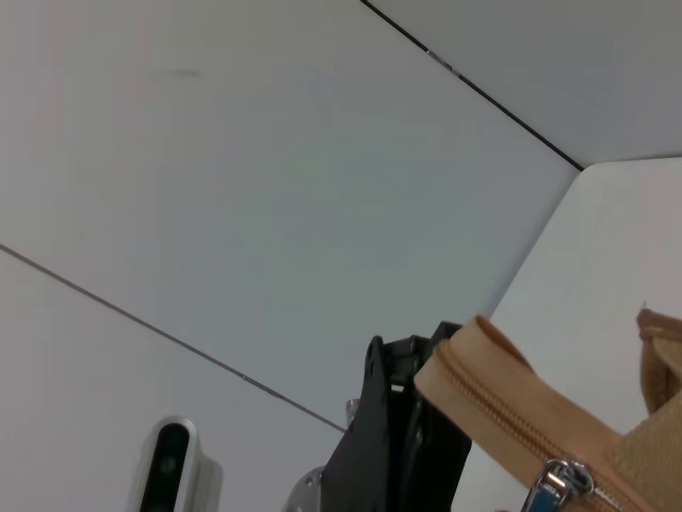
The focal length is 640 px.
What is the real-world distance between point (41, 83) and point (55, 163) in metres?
0.074

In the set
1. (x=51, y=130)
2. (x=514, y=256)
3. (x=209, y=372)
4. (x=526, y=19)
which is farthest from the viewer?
(x=514, y=256)

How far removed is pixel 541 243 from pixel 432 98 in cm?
20.7

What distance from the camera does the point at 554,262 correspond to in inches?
27.42

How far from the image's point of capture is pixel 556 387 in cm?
59.0

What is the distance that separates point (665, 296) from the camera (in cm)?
53.3

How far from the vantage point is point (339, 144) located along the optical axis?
0.689m

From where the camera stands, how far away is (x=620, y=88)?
0.568m

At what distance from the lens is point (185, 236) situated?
65.6 centimetres

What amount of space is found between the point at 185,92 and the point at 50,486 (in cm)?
41.3

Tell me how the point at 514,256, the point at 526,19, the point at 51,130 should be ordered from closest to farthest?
the point at 526,19
the point at 51,130
the point at 514,256

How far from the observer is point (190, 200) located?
0.654 m

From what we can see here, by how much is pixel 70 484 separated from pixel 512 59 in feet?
1.979

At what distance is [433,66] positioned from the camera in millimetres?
708

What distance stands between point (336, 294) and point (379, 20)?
0.972ft

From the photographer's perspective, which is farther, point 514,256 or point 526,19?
point 514,256

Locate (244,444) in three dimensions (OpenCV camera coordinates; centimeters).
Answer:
(-11.1, 20.0, 69.3)

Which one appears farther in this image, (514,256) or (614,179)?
(514,256)

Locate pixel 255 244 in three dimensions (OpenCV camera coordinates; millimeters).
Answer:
(-98, -13, 676)

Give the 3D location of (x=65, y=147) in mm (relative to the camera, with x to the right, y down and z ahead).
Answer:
(-269, -104, 619)

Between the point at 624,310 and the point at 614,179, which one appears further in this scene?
the point at 614,179

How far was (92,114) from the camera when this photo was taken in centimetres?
62.2

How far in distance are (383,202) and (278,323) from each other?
0.175 m
